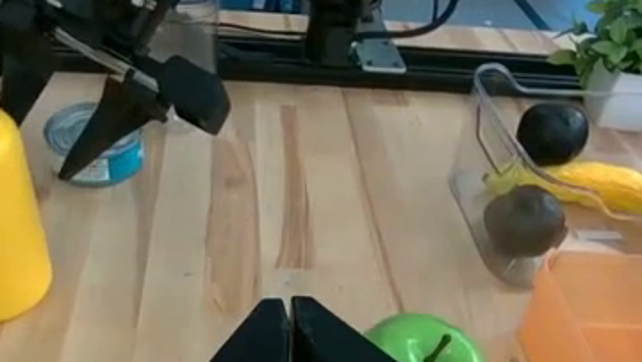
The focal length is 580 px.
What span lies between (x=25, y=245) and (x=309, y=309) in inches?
12.58

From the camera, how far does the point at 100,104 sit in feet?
1.126

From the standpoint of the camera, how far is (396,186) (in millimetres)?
546

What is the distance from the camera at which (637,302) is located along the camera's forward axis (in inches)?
17.15

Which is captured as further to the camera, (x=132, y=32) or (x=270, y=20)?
(x=270, y=20)

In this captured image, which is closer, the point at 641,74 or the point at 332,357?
the point at 332,357

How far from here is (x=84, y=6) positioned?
0.317 meters

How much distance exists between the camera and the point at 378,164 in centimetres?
56.8

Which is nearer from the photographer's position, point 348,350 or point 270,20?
point 348,350

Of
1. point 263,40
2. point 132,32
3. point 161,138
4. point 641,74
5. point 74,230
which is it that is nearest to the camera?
point 132,32

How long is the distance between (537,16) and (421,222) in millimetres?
2983

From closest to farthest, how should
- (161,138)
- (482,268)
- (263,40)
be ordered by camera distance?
(482,268) → (161,138) → (263,40)

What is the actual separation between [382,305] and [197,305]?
135mm

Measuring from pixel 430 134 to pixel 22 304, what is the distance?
425 millimetres

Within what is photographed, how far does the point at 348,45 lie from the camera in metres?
0.655

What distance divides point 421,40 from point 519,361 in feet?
1.566

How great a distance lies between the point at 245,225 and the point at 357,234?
3.65 inches

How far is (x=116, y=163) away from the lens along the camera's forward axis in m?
0.474

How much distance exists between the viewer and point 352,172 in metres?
0.553

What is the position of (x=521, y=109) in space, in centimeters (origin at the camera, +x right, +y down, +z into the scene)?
(21.9, -7.7, 68.5)

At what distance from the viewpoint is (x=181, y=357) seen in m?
0.364

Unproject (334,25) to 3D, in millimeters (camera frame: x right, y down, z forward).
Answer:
(12, -163, 639)

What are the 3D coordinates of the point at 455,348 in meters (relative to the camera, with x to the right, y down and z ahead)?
(0.072, 0.091, 0.318)
